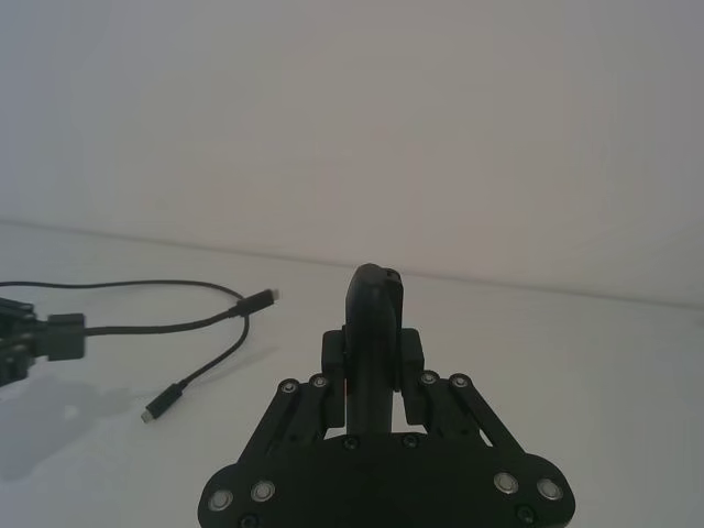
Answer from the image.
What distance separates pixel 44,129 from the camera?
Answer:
The camera is 54.1cm from pixel 44,129.
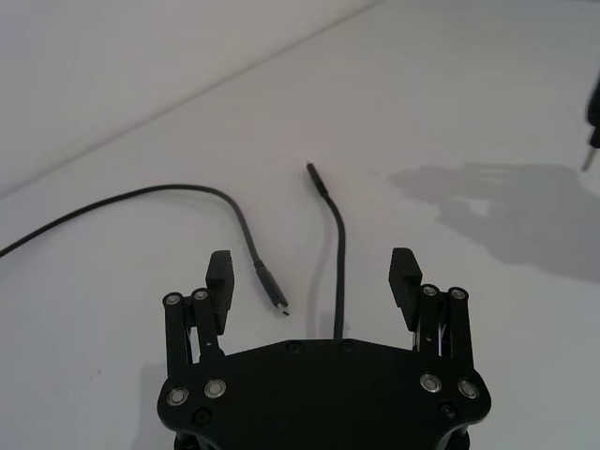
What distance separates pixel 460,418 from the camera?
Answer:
The camera is 8.6cm from pixel 460,418.
